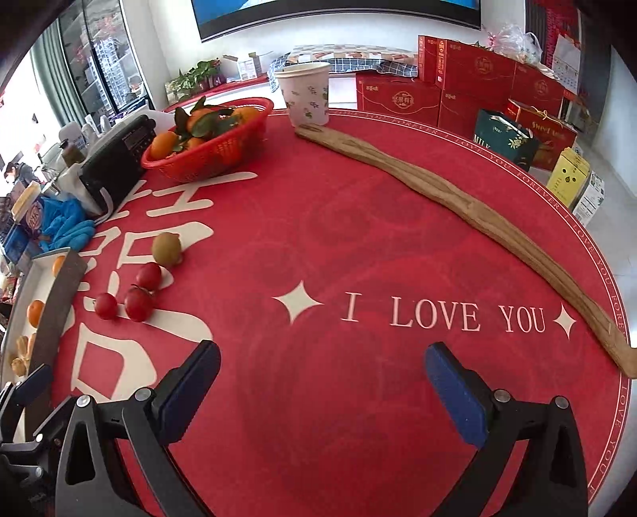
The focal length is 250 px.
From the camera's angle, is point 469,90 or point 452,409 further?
point 469,90

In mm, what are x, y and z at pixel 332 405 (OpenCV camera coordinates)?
(6, 66, 108)

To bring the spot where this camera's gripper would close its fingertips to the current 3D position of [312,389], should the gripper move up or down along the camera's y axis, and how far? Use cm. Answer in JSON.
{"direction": "down", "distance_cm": 2.3}

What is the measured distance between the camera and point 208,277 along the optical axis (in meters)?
0.161

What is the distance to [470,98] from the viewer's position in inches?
31.97

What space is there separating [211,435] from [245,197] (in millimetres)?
189

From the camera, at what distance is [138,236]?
204 mm

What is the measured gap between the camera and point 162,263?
0.526 feet

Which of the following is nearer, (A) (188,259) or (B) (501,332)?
(B) (501,332)

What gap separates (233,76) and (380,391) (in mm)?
1997

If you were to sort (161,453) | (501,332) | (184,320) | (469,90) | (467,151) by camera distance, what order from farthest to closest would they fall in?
1. (469,90)
2. (467,151)
3. (184,320)
4. (501,332)
5. (161,453)

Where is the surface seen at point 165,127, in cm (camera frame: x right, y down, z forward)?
(-27.7, -25.8, 31.4)

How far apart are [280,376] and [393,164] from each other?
19.3 cm

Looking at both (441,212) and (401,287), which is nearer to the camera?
(401,287)

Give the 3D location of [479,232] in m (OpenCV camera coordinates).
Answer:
(0.121, -0.030, 0.158)

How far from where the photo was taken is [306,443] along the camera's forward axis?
98mm

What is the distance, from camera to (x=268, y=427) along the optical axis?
0.342 ft

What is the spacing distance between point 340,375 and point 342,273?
62mm

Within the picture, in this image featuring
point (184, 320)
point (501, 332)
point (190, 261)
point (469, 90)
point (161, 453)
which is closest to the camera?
point (161, 453)

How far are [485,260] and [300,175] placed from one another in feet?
0.566

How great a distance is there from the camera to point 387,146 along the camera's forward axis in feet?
0.770

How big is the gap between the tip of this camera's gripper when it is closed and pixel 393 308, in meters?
0.044

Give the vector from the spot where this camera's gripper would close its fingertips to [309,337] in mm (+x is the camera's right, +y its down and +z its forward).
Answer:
(-7, -1, 1)

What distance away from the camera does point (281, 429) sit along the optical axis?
0.103m

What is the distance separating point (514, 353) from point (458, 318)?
4.5 centimetres

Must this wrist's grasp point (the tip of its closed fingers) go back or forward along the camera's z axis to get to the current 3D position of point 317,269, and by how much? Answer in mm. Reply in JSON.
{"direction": "forward", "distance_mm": 26}

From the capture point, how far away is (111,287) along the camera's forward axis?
17.0cm
